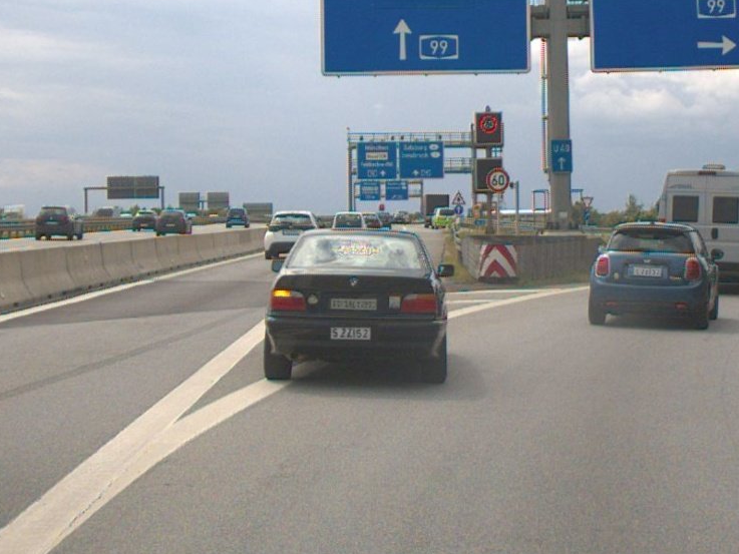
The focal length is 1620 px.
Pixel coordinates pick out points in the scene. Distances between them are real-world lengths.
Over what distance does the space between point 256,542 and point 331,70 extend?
37.4m

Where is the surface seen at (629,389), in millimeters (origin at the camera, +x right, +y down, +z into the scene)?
(2349, 962, 14647)

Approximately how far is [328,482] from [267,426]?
2.35m

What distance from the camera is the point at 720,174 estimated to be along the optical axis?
110 ft

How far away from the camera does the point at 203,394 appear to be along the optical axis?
45.0ft

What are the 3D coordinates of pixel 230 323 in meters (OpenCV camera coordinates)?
(-1.94, 0.60, 22.52)

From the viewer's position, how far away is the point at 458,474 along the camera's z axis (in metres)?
9.65

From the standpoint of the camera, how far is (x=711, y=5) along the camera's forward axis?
44366 mm

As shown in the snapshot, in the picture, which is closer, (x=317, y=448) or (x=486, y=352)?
(x=317, y=448)

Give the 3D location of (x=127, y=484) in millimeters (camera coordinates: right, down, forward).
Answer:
(-1359, 1112, 9208)

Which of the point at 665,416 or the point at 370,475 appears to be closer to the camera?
the point at 370,475

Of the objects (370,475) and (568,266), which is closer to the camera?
(370,475)

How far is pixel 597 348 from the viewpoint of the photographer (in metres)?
19.1

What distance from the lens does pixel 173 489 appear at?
29.8 feet

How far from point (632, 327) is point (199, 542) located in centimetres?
1585

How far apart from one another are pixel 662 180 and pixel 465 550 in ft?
89.5

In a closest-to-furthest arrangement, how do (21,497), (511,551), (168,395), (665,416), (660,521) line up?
(511,551) < (660,521) < (21,497) < (665,416) < (168,395)

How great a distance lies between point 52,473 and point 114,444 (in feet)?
3.74

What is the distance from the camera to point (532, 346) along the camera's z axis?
19093 millimetres

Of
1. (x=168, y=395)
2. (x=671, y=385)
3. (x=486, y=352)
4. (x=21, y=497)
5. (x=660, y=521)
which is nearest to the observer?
(x=660, y=521)

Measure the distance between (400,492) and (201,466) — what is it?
1.43 metres

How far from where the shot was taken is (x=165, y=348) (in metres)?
18.4

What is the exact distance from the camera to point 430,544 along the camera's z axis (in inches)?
299
